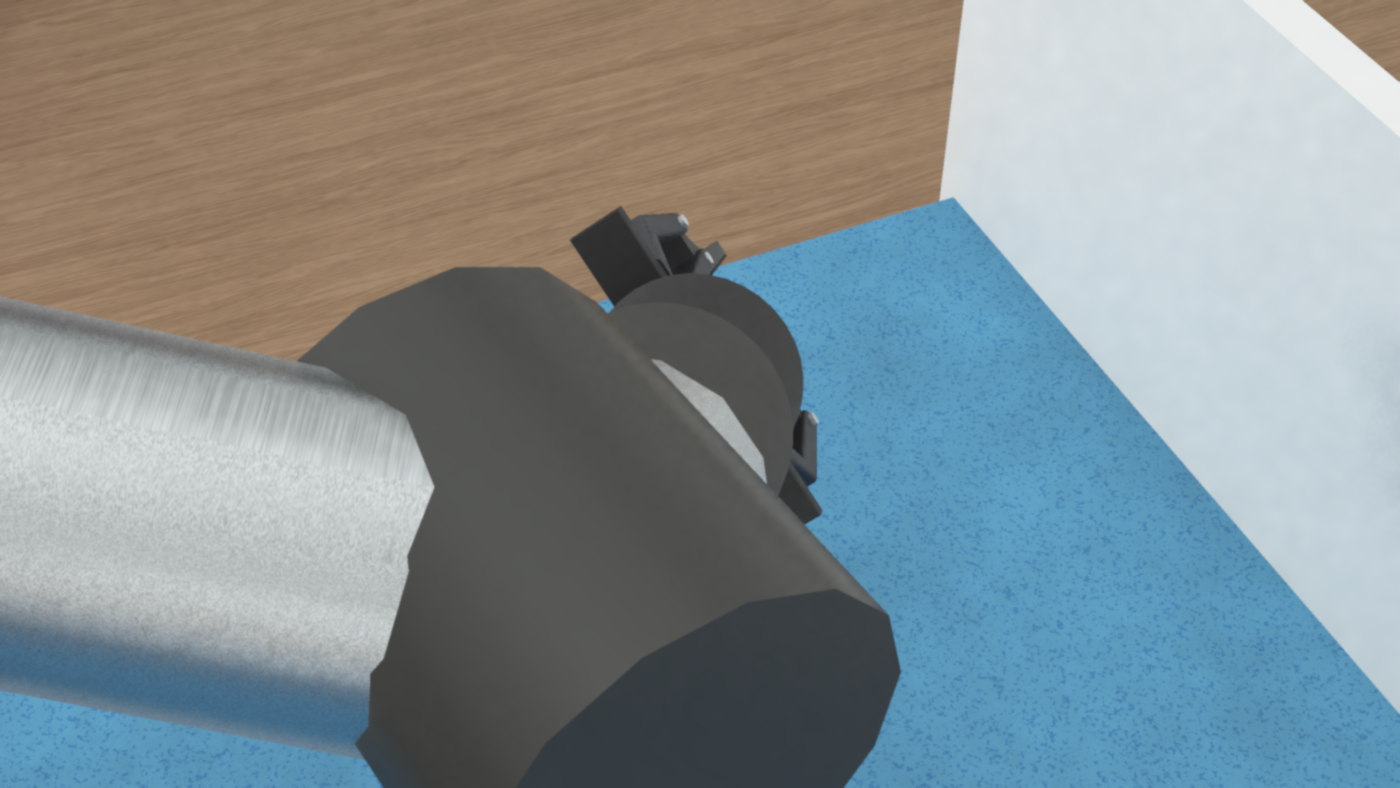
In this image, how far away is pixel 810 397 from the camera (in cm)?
90.4

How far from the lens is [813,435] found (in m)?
0.675

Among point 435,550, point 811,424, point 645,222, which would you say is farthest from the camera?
point 811,424

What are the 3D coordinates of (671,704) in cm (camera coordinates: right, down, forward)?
(-0.5, 5.8, 37.6)

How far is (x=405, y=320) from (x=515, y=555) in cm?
6.8

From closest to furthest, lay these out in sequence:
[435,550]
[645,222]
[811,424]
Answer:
[435,550] < [645,222] < [811,424]

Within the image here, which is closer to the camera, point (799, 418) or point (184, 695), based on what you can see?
point (184, 695)

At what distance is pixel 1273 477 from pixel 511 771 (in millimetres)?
526

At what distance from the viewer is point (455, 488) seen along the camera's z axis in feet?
1.292

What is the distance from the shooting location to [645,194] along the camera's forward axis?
7.386 feet

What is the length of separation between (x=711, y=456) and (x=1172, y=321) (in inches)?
19.17

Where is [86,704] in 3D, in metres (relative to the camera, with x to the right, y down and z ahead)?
(-0.124, 0.063, 0.404)

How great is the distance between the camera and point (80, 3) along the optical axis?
2.507 meters

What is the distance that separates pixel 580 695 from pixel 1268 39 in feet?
1.560

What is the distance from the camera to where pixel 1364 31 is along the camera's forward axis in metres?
2.494

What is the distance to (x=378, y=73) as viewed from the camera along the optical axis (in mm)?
2409

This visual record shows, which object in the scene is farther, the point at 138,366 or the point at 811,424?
the point at 811,424

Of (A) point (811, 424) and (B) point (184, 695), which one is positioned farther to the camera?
(A) point (811, 424)

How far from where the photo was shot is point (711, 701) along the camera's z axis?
1.259ft

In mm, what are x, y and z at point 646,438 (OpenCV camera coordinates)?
(-11, 9, 405)

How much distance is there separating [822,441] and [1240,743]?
0.222 meters

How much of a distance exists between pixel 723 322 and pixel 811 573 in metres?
0.179

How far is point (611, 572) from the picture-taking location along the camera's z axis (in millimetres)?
375
